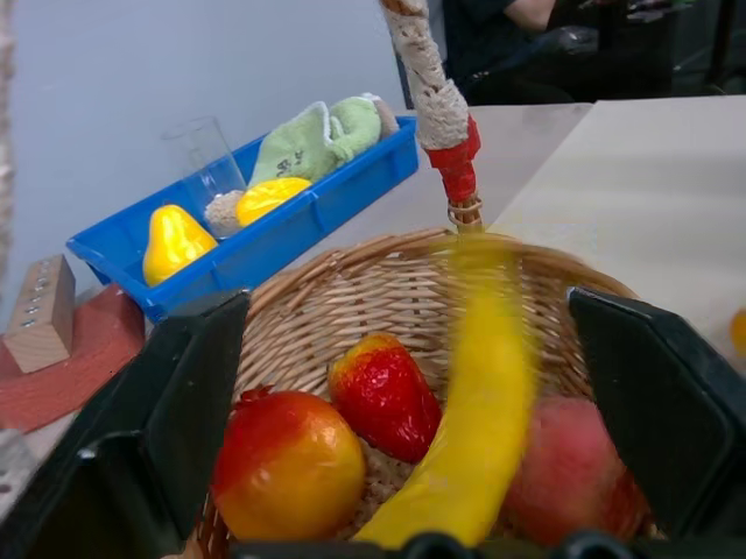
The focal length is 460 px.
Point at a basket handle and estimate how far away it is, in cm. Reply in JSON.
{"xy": [447, 128], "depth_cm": 18.2}
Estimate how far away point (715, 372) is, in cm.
6.6
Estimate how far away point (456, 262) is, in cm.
23.2
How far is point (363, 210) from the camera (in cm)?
52.1
